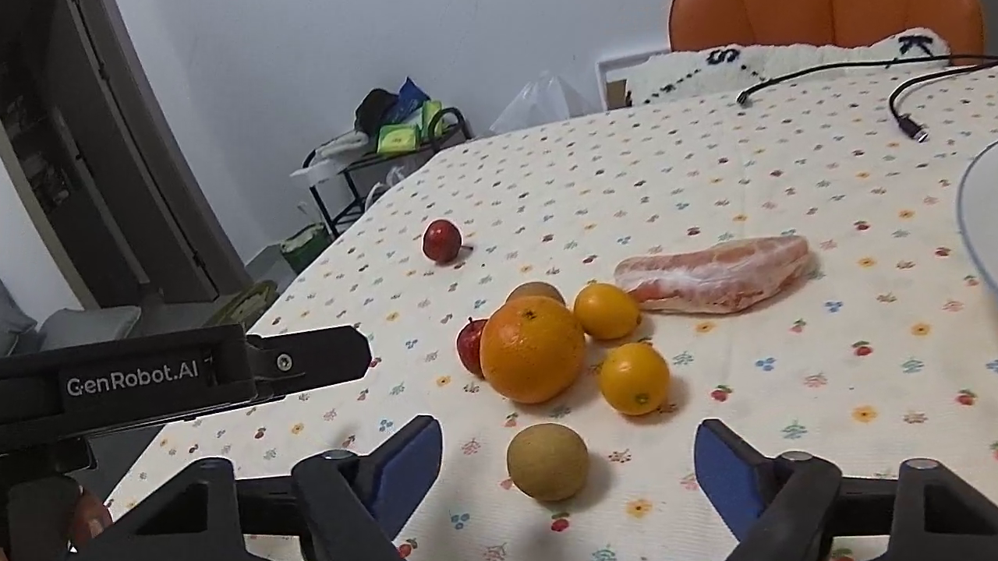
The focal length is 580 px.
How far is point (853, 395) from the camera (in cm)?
17.9
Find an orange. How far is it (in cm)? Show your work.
Position in the image: (530, 340)
Opposite edges: (532, 297), (532, 403)
Span in the image = 403 − 297 = 106 px
Real span ≈ 4.0 cm
Distance from the camera = focal length × real span ÷ span in the image = 580 × 4.0 ÷ 106 = 21.9 cm
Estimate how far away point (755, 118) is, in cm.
40.4
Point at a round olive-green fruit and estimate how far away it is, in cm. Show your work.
Position in the image: (547, 456)
Opposite edges: (507, 462), (589, 462)
Span in the image = 589 − 507 = 82 px
Real span ≈ 2.6 cm
Distance from the camera = focal length × real span ÷ span in the image = 580 × 2.6 ÷ 82 = 18.4 cm
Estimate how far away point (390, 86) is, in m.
1.914
